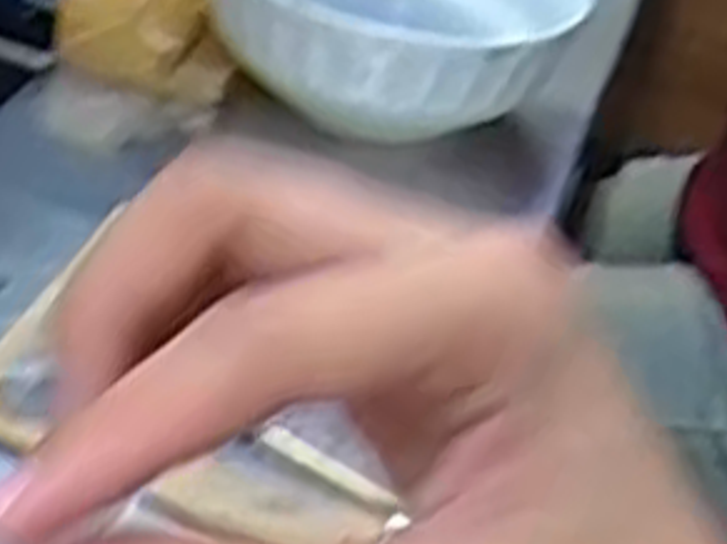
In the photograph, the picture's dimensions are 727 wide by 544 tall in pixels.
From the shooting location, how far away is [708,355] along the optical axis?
788 millimetres

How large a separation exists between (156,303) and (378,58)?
0.431 meters

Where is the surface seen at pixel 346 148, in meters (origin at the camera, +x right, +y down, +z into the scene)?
(-0.008, -0.058, 0.742)

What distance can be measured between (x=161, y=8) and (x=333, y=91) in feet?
0.338

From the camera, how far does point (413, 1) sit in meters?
0.794

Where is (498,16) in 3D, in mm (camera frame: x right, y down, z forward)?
(67, -127, 788)

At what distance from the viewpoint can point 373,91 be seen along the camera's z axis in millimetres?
673

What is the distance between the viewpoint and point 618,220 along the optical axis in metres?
1.118

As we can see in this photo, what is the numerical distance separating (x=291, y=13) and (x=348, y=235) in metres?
0.412

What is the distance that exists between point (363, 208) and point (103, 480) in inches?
2.74

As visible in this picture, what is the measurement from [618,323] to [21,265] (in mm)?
332

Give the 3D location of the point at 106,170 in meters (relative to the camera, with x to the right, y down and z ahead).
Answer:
(-0.106, -0.042, 0.655)

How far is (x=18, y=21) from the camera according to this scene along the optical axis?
82.8cm

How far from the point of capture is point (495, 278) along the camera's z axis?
9.52 inches

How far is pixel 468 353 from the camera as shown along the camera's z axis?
0.234 meters

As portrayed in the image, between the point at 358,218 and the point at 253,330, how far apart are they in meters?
0.044

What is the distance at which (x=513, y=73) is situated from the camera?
0.664m

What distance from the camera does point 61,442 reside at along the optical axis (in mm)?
213
